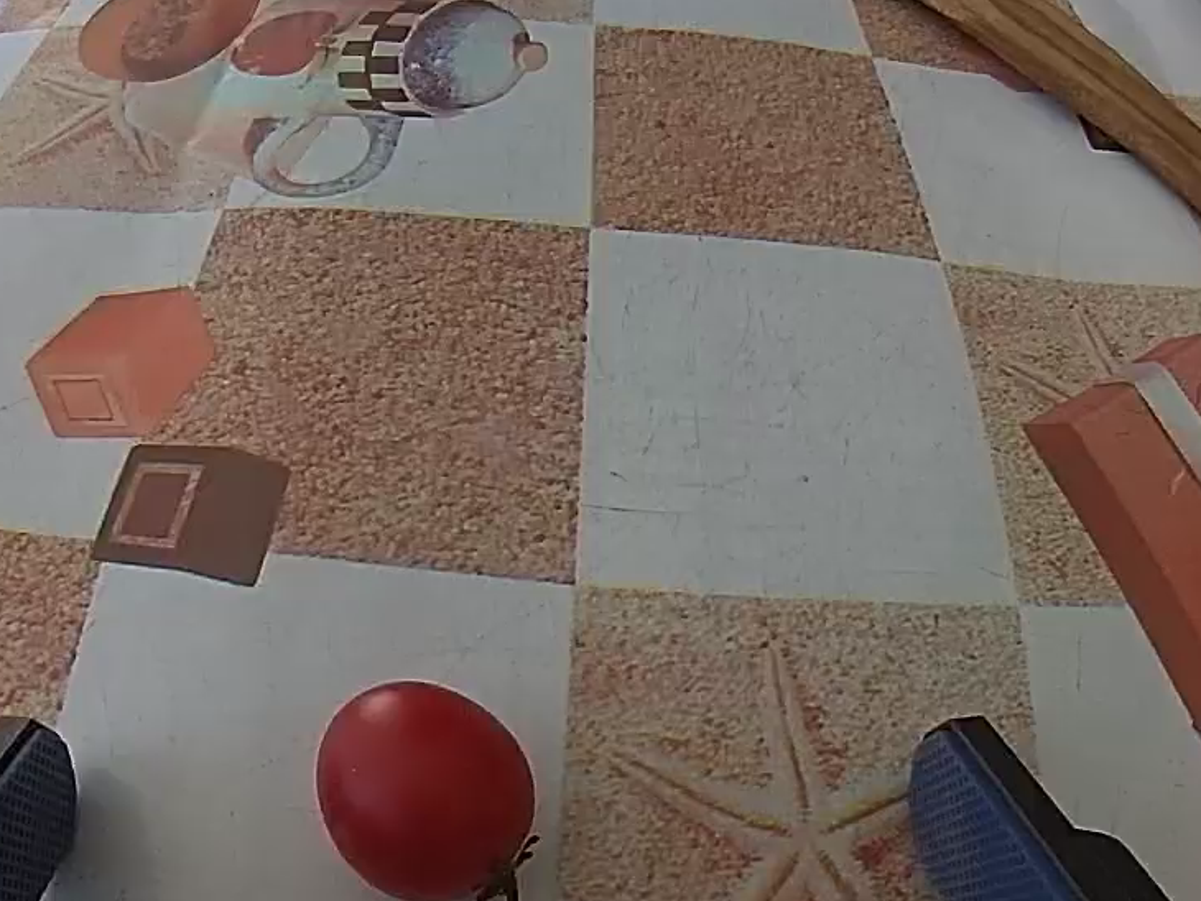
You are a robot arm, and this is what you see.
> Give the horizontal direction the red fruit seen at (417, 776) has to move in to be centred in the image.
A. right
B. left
A
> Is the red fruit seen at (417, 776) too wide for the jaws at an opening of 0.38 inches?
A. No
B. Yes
B
